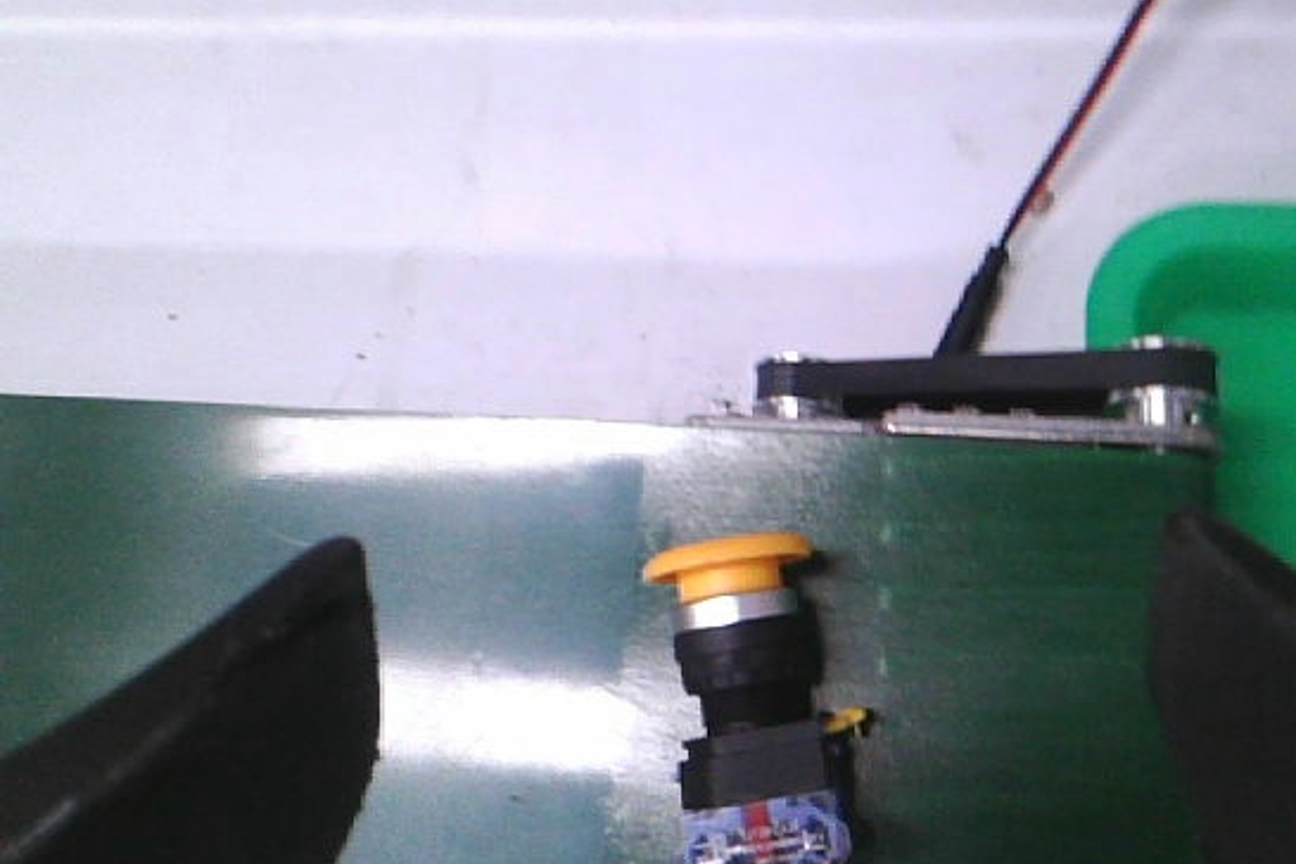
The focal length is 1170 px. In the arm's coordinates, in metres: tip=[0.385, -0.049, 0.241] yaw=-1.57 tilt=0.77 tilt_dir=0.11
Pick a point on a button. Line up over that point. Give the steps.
Button: at (741, 691)
Spot straight below the gripper: (860, 718)
Gap right in the image ≈ -0.025 m
Gap up in the image ≈ 0.006 m
Image right, in the arm's axes = (cos(yaw), sin(yaw)) = (cos(-1.57), sin(-1.57)) = (0.001, -1.000)
Image up, in the arm's axes = (-sin(yaw), cos(yaw)) = (1.000, 0.001)
Move = gap right · image right + gap up · image up = -0.025 · (0.001, -1.000) + 0.006 · (1.000, 0.001) = (0.006, 0.025) m
Goal = tip + move = (0.385, -0.049) + (0.006, 0.025) = (0.391, -0.024) m
Distance to move = √(0.006² + 0.025²) = 0.026 m
Lined up already (within 0.02 m)? 0.026 ≥ 0.02, so no
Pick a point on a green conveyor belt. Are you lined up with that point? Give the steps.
Green conveyor belt: at (478, 706)
Spot straight below the gripper: (860, 718)
Gap right in the image ≈ -0.090 m
Gap up in the image ≈ 0.006 m
Image right, in the arm's axes = (cos(yaw), sin(yaw)) = (cos(-1.57), sin(-1.57)) = (0.001, -1.000)
Image up, in the arm's axes = (-sin(yaw), cos(yaw)) = (1.000, 0.001)
Move = gap right · image right + gap up · image up = -0.090 · (0.001, -1.000) + 0.006 · (1.000, 0.001) = (0.006, 0.090) m
Goal = tip + move = (0.385, -0.049) + (0.006, 0.090) = (0.391, 0.041) m
Distance to move = √(0.006² + 0.090²) = 0.090 m
Lined up (within 0.02 m)? 0.090 ≥ 0.02, so no
